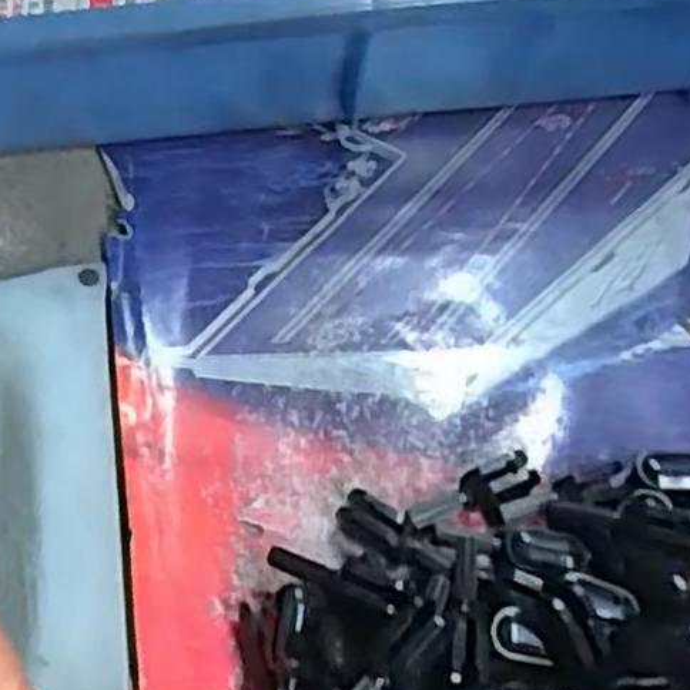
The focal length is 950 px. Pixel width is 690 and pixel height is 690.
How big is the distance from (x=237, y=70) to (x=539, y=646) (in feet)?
0.664

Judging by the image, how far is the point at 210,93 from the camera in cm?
33.9

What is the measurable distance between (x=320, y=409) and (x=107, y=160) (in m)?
0.131

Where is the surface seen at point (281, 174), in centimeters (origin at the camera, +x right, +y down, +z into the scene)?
(-2.5, -6.8, 37.2)

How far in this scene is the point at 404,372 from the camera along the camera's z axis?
338 millimetres

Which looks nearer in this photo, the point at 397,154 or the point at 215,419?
the point at 215,419

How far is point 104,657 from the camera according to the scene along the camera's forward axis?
0.283m

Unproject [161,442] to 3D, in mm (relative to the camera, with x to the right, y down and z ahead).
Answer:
(-61, 31, 316)

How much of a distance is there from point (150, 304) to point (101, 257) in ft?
0.087

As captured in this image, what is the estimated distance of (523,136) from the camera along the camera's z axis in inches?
15.48

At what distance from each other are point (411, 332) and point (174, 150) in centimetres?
11.8

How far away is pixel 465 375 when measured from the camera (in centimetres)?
34.2

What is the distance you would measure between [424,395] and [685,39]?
0.168 metres

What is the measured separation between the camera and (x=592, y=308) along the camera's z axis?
0.359 metres

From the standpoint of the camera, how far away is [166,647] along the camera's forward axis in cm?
28.9

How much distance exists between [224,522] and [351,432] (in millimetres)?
51

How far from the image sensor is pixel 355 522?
0.304 m

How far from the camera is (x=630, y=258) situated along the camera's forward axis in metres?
0.370

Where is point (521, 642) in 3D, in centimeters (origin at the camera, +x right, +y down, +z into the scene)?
(4.5, 7.7, 28.4)
